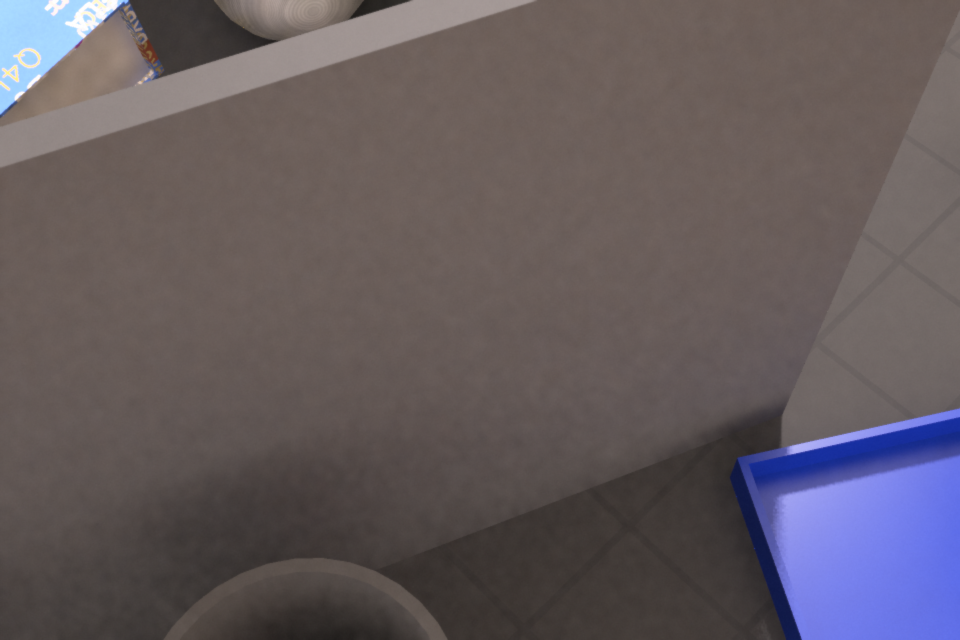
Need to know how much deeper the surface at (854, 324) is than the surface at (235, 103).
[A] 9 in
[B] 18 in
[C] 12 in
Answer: [A] 9 in
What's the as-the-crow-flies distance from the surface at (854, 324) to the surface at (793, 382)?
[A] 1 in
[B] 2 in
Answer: [B] 2 in
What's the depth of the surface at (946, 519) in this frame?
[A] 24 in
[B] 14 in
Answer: [B] 14 in
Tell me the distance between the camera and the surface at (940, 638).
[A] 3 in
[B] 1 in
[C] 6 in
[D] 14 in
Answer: [D] 14 in
